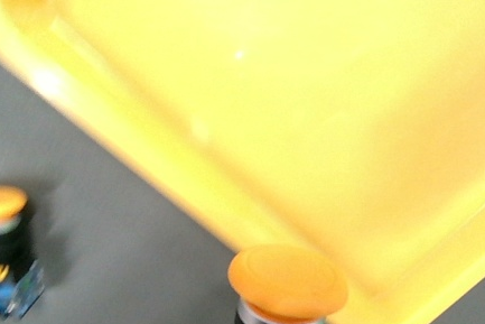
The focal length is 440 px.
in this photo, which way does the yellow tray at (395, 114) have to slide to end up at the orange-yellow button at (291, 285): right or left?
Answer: left
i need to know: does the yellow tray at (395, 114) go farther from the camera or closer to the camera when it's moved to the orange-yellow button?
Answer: closer
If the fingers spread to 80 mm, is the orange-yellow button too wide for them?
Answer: nope
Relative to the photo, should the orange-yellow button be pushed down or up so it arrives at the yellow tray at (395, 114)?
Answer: up
